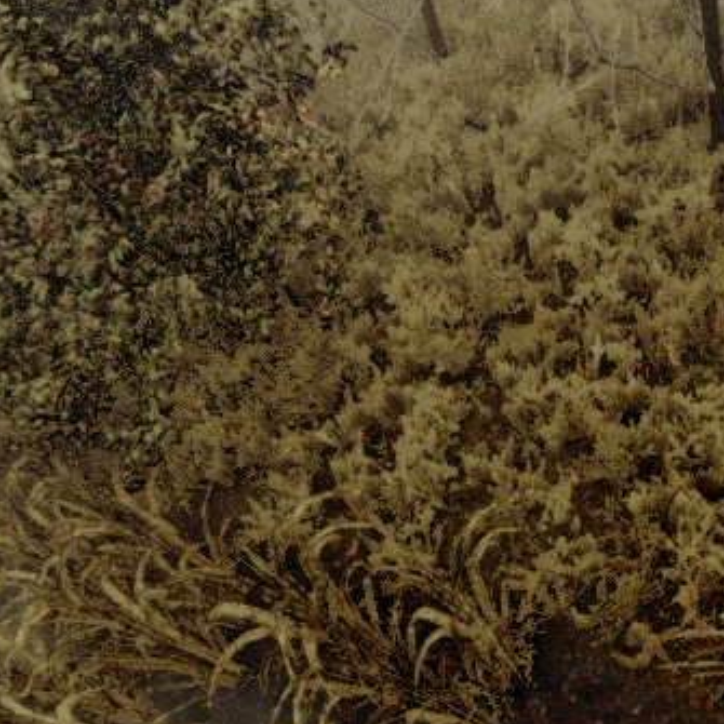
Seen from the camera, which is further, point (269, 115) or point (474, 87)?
point (474, 87)

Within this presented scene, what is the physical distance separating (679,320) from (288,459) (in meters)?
3.21

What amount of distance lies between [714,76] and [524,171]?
6.23 feet

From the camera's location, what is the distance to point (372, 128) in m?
8.27

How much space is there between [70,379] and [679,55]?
6105 millimetres

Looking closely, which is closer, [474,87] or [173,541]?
[173,541]

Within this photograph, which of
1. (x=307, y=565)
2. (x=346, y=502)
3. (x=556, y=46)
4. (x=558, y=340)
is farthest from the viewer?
(x=556, y=46)

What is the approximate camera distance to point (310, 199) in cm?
533

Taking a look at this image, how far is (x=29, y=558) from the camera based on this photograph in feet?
14.0

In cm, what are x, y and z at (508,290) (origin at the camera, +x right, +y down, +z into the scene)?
(121, -56, 557)

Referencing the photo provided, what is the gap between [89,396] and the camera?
5.45 m

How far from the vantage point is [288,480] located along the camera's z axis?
5448 millimetres

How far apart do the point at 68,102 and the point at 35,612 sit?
9.94ft

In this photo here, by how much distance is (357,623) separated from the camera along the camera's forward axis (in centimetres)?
385

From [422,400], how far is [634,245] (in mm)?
2269

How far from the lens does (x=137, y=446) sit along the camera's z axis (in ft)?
18.7

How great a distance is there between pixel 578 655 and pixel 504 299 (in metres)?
3.01

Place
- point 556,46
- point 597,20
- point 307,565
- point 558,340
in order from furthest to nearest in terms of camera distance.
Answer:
1. point 556,46
2. point 597,20
3. point 558,340
4. point 307,565

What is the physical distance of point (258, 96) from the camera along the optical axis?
5.39m

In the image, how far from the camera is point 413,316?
18.5ft

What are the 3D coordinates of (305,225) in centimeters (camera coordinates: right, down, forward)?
(-38, -100, 548)

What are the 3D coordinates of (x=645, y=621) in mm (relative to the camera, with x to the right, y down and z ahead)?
(1689, 1548, 3792)

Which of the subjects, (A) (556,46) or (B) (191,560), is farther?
(A) (556,46)
